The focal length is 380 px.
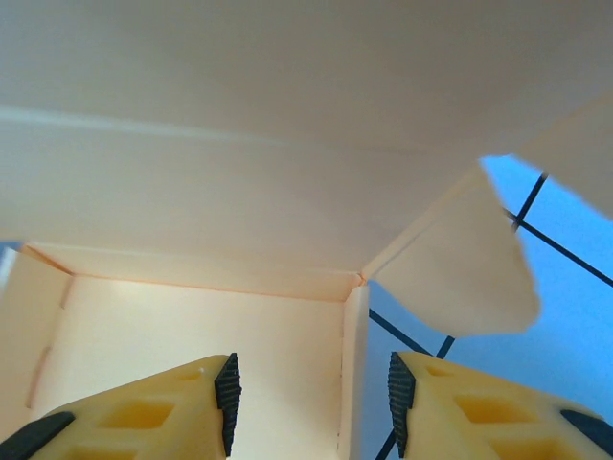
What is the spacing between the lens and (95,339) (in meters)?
0.182

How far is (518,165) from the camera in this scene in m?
0.237

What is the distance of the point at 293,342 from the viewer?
18.9 cm

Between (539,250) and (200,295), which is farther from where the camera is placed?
(539,250)

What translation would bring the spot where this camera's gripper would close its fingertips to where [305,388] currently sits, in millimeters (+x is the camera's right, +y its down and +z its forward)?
(-3, 40, 89)

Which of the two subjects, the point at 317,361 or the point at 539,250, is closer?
the point at 317,361

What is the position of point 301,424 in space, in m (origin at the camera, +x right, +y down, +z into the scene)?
(-0.002, 0.089, 0.177)

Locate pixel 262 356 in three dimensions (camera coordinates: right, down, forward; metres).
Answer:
(-0.021, 0.060, 0.186)

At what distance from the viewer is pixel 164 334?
0.185 meters

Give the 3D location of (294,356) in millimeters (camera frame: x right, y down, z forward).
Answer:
(-6, 60, 187)

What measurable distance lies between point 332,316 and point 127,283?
106 millimetres

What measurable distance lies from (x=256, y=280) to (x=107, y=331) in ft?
0.262

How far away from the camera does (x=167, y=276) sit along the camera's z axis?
179 mm

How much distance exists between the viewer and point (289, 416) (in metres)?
0.178

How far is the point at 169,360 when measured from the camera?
0.182 meters

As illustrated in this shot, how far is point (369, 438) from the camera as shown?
178 mm

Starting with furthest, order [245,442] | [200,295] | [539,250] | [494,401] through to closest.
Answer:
[539,250] → [200,295] → [245,442] → [494,401]

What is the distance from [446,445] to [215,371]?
46 mm

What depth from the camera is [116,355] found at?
0.180 meters

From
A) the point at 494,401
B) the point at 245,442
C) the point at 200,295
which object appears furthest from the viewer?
the point at 200,295

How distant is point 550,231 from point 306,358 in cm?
16.2

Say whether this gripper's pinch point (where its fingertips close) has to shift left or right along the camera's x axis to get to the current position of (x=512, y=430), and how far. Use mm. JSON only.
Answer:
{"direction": "right", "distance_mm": 29}

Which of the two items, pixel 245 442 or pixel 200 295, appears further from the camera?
pixel 200 295

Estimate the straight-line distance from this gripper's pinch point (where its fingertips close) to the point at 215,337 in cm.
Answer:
10.6

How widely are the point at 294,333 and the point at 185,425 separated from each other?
13.2cm

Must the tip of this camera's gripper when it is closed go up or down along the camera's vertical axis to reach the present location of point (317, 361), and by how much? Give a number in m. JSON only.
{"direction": "down", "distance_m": 0.029}

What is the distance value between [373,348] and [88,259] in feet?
0.460
